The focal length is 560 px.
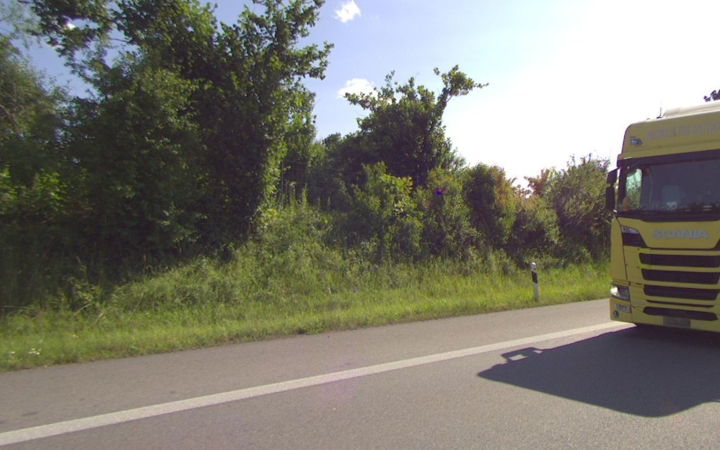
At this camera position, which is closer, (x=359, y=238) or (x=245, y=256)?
(x=245, y=256)

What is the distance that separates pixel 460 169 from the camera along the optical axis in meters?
23.3

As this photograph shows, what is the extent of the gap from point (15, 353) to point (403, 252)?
34.2 ft

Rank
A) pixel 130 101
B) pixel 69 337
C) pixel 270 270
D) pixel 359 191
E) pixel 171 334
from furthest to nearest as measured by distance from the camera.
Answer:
pixel 359 191
pixel 270 270
pixel 130 101
pixel 171 334
pixel 69 337

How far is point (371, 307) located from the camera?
12298 mm

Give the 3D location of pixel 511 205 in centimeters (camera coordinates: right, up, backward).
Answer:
(538, 67, -1977)

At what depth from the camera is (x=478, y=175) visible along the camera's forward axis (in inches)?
775

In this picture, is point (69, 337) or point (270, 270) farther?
point (270, 270)

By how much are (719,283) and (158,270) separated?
33.2 feet

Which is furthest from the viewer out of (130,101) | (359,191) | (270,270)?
(359,191)

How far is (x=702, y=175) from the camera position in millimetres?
9982

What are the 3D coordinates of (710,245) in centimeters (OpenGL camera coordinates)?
(509, -29, -791)

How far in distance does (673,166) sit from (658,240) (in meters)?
2.19

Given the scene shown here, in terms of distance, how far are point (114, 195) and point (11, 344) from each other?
147 inches

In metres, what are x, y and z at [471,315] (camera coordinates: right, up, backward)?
(2.22, -1.73, -11.09)

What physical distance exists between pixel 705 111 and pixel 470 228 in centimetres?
976

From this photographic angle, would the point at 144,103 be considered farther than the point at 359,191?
No

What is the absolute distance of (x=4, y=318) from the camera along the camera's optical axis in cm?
766

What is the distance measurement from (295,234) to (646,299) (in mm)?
8422

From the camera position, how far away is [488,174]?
1944 centimetres

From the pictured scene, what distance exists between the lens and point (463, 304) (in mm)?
12083

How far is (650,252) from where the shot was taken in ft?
28.5

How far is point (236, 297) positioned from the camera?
11846mm
